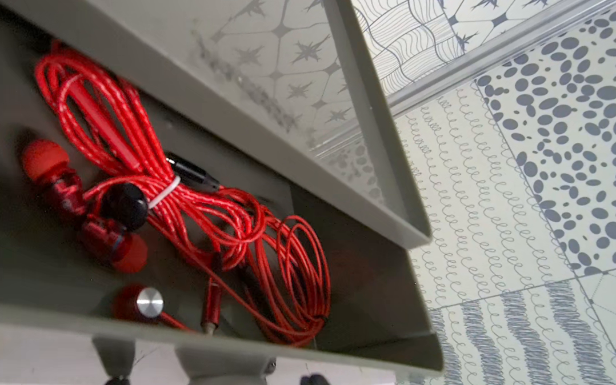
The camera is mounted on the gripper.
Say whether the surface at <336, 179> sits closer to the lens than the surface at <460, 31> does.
Yes
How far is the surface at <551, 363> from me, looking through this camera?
63.0 cm
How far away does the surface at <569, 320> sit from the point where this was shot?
62.9 cm
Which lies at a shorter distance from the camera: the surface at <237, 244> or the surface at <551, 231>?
The surface at <237, 244>
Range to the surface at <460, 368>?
67.9 cm
